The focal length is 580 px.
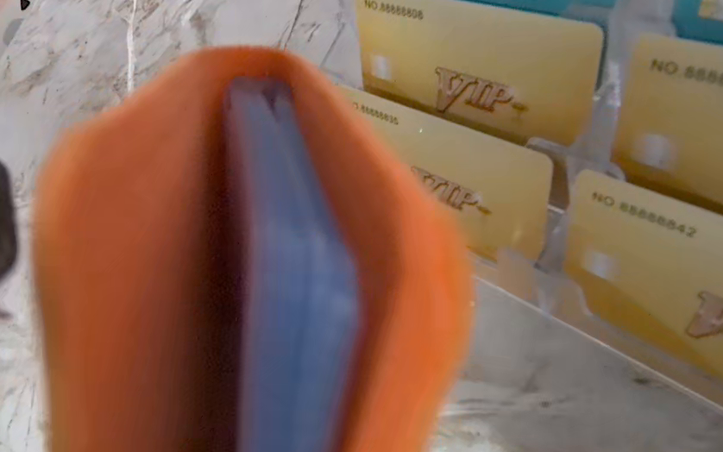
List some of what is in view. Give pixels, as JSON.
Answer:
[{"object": "holder", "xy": [134, 331]}]

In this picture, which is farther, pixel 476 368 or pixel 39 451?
pixel 39 451

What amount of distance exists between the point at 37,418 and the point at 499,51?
0.294 meters

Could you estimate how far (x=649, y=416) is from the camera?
0.185 m

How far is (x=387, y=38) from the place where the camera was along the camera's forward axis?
210mm

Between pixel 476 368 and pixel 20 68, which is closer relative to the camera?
pixel 476 368

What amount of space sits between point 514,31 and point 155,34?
294 millimetres

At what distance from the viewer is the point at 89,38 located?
0.437 meters

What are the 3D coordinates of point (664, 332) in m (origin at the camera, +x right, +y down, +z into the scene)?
(0.082, 0.028, 0.179)

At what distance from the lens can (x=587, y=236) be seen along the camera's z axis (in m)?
0.180

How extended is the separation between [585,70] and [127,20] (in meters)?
0.358

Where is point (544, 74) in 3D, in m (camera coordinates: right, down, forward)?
(0.048, -0.039, 0.176)

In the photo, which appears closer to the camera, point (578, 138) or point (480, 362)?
point (578, 138)

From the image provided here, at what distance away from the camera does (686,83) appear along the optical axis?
153mm

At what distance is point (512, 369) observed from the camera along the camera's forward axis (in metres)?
0.206

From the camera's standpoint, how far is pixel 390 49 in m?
0.211

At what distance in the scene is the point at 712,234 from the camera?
15.4 centimetres

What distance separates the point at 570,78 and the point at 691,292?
6.0 centimetres
